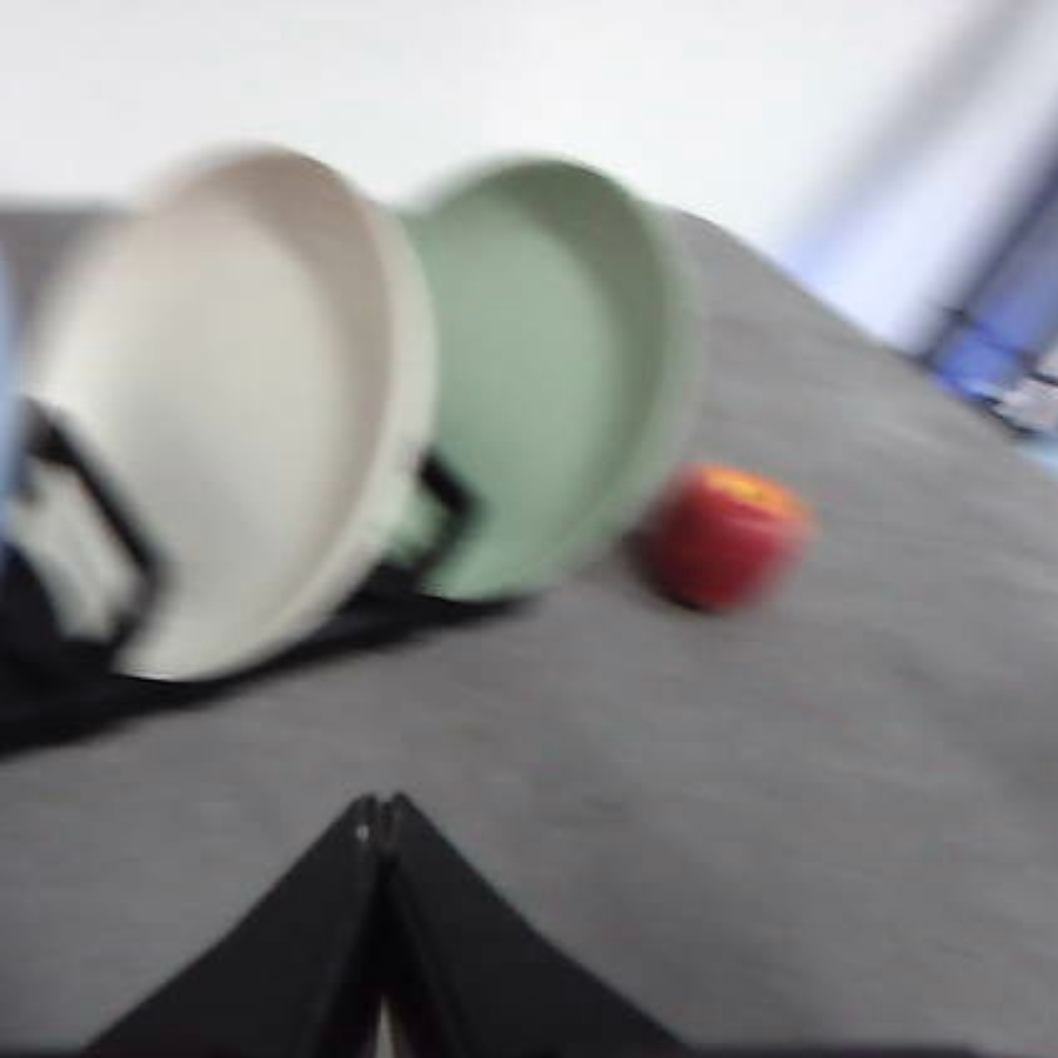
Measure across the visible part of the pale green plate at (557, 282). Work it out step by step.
Physical span ≈ 18.3 cm
Edge pixels: (547, 160), (567, 571)
Span in the image = √((567 - 547)² + (571 - 160)²) = 411 px
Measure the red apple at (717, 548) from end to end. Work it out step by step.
Physical span ≈ 7.2 cm
Edge pixels: (683, 601), (764, 480)
Span in the image = √((764 - 683)² + (601 - 480)²) = 146 px
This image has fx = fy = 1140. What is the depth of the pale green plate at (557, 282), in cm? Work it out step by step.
Depth = focal length · physical span / span in the image = 1140 · 18.3 / 411 = 50.8 cm
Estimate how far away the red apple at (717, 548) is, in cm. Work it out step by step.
Depth = focal length · physical span / span in the image = 1140 · 7.2 / 146 = 56.2 cm
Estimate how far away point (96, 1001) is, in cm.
35.6
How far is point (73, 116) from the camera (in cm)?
68.9
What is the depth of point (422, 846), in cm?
11.7
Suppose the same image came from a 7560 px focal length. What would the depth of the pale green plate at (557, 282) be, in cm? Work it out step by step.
Depth = focal length · physical span / span in the image = 7560 · 18.3 / 411 = 336.6 cm
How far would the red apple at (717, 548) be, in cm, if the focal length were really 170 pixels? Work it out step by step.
Depth = focal length · physical span / span in the image = 170 · 7.2 / 146 = 8.4 cm
